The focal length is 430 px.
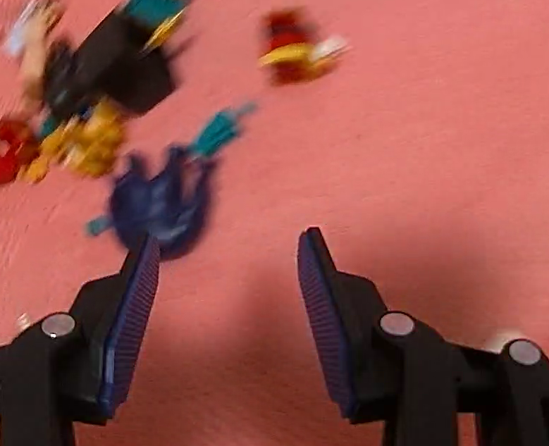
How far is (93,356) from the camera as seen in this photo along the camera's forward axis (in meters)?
0.077

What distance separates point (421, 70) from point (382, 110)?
0.113ft

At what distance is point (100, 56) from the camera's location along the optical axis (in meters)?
0.232

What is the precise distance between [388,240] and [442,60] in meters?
0.107

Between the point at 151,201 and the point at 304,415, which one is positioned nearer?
the point at 304,415

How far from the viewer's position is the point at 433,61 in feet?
0.740

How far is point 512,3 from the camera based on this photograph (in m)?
0.217

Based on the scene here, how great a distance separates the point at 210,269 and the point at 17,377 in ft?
0.574

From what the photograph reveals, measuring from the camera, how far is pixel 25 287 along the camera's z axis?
273 mm

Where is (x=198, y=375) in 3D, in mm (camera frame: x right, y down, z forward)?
(-40, 85, 227)

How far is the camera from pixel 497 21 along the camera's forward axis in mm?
219

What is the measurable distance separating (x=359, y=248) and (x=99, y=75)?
0.176 metres

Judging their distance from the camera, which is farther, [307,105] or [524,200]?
[307,105]

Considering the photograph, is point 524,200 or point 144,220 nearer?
point 524,200

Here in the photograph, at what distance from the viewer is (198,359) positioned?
230 mm

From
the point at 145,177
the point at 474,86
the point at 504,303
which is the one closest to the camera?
the point at 504,303

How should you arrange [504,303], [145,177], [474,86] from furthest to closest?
1. [145,177]
2. [474,86]
3. [504,303]

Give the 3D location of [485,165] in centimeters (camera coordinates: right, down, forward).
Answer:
(11.2, -2.6, 21.0)

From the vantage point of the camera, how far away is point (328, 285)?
0.321 feet

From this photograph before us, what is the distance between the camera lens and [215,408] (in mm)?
219

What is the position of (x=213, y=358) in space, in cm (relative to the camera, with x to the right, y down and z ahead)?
(-3.1, 7.4, 22.7)

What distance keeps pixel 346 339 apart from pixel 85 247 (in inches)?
8.92
